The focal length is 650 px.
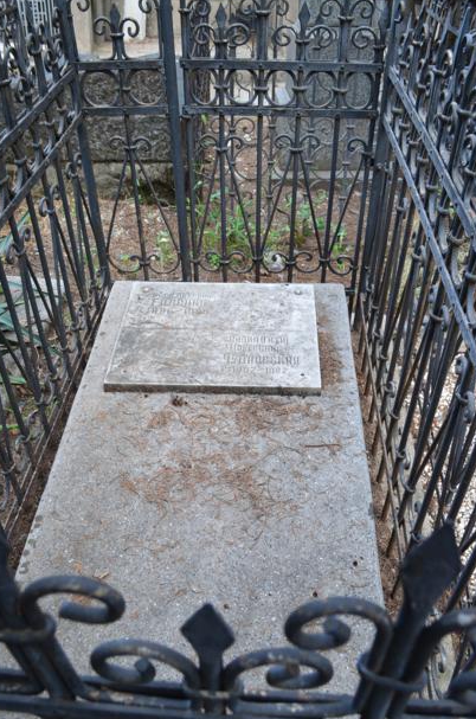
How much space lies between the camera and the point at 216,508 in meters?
2.32

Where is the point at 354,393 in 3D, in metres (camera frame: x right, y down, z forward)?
(0.49, 0.14, 2.75)

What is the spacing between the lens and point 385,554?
8.50ft

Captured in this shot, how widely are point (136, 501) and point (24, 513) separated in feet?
2.14

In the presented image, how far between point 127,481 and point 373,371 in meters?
1.47

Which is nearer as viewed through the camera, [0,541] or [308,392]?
[0,541]

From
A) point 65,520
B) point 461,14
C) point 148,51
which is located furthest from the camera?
point 148,51

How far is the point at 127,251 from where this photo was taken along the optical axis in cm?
519

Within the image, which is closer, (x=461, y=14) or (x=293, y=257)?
(x=461, y=14)

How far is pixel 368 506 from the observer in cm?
230

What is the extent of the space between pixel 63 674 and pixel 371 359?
2614mm

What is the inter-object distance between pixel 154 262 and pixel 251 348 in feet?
7.46

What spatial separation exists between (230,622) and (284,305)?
5.36 ft

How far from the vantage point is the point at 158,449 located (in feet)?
8.29

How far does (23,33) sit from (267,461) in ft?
6.34

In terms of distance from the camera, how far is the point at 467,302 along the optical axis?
1.69m

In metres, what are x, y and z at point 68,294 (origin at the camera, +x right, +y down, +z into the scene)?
(-0.82, -0.31, 3.15)

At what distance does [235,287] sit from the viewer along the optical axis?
3.33 metres

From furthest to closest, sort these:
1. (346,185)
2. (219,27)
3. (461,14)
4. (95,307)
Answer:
(346,185)
(95,307)
(219,27)
(461,14)

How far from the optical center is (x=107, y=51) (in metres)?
8.33

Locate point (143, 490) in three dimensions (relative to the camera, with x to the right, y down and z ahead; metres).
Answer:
(-0.34, 0.48, 2.38)

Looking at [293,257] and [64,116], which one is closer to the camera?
[64,116]

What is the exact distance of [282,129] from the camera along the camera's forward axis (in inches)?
251
